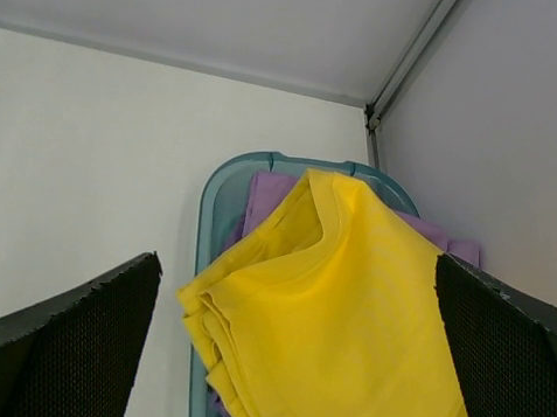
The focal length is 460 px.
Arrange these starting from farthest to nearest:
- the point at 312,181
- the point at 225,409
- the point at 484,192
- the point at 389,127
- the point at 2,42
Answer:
the point at 389,127, the point at 2,42, the point at 484,192, the point at 312,181, the point at 225,409

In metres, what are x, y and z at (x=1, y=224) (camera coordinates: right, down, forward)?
(-0.283, 0.017, 0.483)

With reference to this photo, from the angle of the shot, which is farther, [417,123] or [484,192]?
[417,123]

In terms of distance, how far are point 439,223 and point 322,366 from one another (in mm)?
250

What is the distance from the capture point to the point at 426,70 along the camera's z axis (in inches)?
24.82

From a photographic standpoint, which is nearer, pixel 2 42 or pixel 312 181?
pixel 312 181

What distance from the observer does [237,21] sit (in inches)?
24.52

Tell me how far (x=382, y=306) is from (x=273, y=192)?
17.4 cm

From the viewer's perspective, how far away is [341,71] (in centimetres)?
69.5

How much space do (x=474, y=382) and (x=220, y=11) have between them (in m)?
0.597

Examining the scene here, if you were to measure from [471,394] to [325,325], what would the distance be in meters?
0.310

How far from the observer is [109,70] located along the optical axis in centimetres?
61.8

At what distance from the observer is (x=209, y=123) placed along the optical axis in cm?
61.9

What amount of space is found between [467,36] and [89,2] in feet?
1.597

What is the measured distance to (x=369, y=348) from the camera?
385 millimetres

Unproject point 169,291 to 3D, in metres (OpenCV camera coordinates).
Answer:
(-0.114, 0.088, 0.493)

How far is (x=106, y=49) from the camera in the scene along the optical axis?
2.112 feet

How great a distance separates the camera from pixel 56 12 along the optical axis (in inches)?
24.26

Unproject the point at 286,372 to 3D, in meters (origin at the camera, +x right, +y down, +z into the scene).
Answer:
(0.007, 0.141, 0.396)

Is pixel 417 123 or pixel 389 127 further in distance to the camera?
pixel 389 127

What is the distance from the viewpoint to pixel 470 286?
0.383ft

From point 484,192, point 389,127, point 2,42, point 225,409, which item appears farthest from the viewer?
point 389,127

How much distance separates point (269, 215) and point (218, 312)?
0.469 feet
